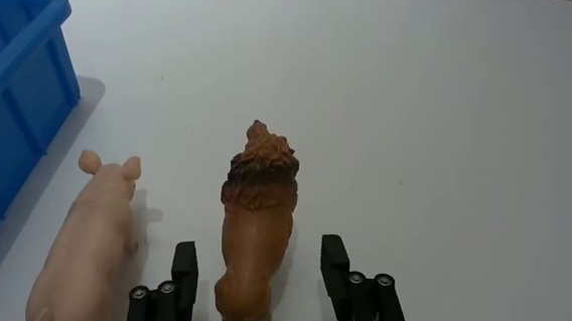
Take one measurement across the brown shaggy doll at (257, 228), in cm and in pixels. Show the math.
Physical size ≈ 2.9 cm
Edge pixels: (222, 226), (292, 231)
Size in the image = √((292 - 222)² + (231 - 226)²) = 70 px
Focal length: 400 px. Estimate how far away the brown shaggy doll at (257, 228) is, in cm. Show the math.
Depth = focal length · physical size / size in the image = 400 · 2.9 / 70 = 16.6 cm
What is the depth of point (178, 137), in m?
0.27
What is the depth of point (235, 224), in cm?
16.4
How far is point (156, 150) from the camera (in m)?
0.26
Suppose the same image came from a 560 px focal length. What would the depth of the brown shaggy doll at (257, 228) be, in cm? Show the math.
Depth = focal length · physical size / size in the image = 560 · 2.9 / 70 = 23.2 cm
